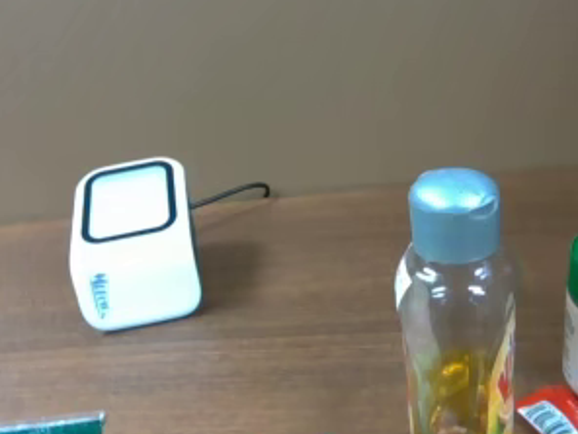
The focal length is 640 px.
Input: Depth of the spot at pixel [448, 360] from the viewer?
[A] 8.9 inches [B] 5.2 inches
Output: [A]
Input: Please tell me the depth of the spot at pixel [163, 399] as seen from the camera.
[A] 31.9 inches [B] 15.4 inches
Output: [B]
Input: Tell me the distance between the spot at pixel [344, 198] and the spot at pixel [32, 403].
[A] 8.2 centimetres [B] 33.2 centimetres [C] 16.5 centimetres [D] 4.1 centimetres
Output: [B]
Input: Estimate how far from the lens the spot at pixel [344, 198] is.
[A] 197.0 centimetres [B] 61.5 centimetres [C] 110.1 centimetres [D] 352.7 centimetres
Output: [B]
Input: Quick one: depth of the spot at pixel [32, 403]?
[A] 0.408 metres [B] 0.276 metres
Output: [A]
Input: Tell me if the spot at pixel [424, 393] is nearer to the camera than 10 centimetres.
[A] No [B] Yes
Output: [A]
